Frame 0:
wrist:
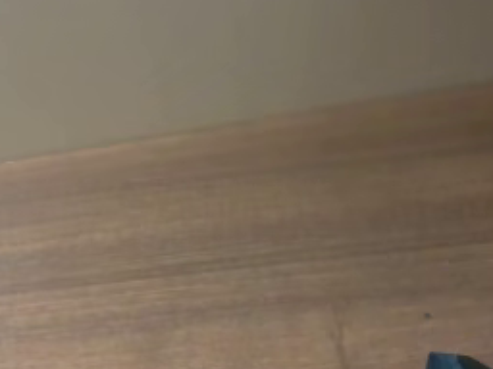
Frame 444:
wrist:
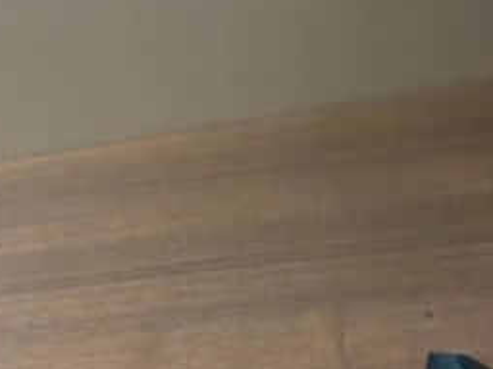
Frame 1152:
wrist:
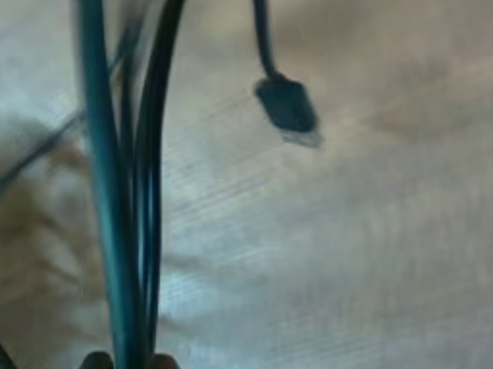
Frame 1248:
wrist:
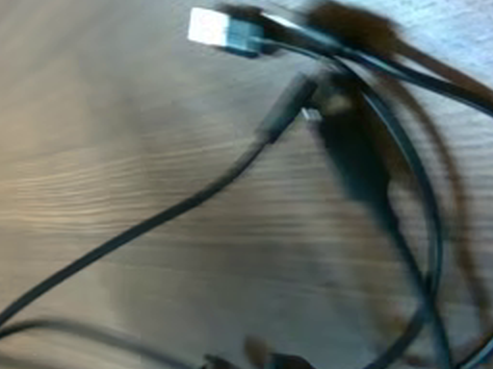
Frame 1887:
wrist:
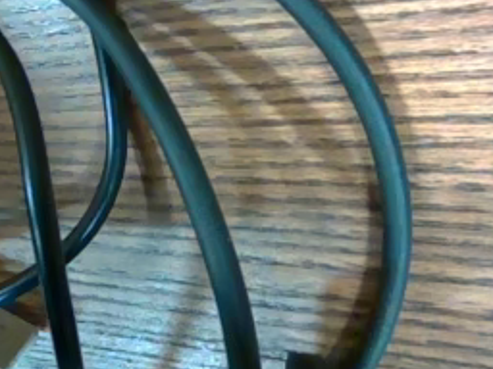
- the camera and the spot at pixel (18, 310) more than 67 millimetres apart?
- Yes
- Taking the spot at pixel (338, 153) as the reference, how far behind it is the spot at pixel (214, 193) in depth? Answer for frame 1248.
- Roughly 60 millimetres
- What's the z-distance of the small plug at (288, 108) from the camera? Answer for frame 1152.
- Roughly 235 millimetres
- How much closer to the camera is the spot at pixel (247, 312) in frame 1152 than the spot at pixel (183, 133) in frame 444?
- 380 millimetres
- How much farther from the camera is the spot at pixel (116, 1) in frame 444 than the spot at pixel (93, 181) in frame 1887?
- 449 millimetres
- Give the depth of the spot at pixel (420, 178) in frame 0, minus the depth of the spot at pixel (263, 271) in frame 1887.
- 388 millimetres
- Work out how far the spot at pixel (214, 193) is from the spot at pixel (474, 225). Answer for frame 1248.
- Roughly 108 millimetres
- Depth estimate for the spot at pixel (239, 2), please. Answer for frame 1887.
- Roughly 91 millimetres
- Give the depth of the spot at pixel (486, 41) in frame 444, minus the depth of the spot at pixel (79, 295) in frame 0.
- 209 millimetres
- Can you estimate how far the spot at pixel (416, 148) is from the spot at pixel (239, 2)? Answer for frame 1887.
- Roughly 32 millimetres
